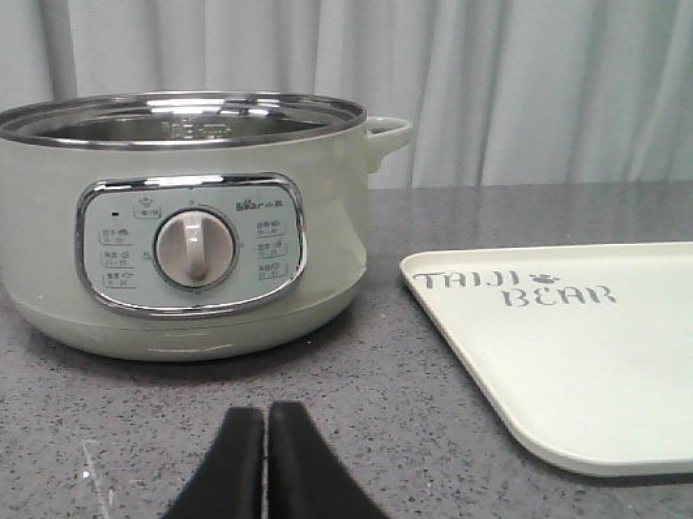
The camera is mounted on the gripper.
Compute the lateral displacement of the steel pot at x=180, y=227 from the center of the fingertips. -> Left 3.6 cm.
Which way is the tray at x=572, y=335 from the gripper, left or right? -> Right.
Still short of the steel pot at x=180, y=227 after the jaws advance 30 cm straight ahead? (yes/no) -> No.
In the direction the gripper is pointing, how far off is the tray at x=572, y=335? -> 25.9 cm.
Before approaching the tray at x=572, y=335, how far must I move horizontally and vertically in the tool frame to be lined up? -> Right 19.8 cm, down 10.7 cm.
